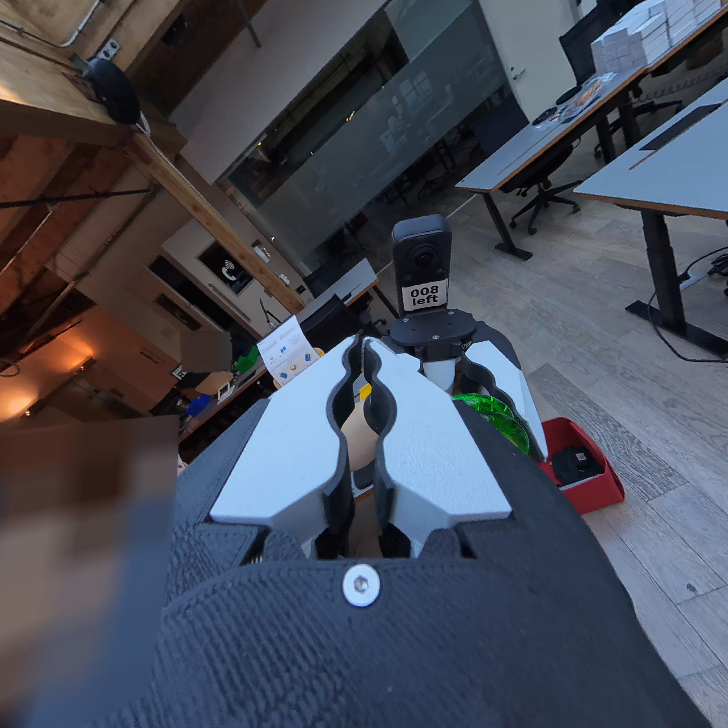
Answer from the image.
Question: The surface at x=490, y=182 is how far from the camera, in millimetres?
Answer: 2508 mm

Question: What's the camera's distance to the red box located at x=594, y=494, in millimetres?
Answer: 1249 mm

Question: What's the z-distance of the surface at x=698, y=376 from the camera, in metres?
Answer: 1.411 m

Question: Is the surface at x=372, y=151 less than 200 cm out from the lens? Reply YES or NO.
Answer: NO

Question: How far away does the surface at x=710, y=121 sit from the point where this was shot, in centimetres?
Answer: 121.9 cm

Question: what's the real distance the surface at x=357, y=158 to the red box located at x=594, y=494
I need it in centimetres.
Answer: 463.2 cm

